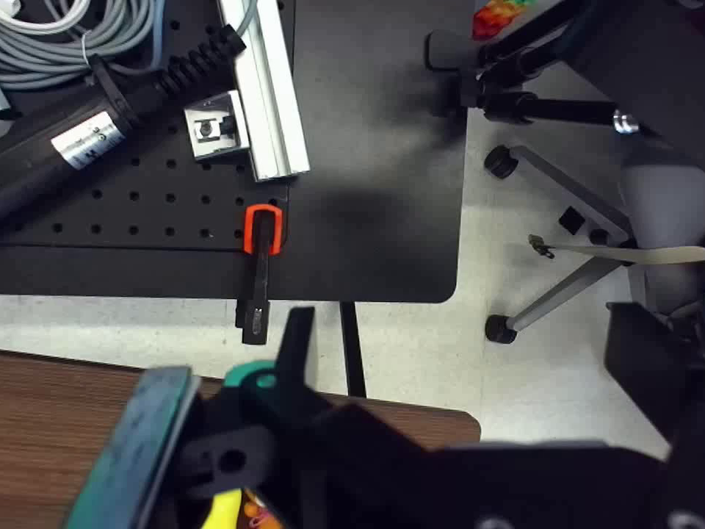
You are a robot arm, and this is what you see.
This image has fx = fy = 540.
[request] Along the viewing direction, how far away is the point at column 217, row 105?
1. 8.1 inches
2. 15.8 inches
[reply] 2
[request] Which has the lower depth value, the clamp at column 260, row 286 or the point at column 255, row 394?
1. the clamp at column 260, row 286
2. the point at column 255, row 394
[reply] 2
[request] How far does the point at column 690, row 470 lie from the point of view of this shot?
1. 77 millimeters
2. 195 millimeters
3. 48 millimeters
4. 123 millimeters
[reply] 1
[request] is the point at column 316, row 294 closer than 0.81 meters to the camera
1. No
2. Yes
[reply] 2
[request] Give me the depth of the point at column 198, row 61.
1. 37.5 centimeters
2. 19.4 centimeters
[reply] 1
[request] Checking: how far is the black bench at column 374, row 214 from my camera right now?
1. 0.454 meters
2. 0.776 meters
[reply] 1
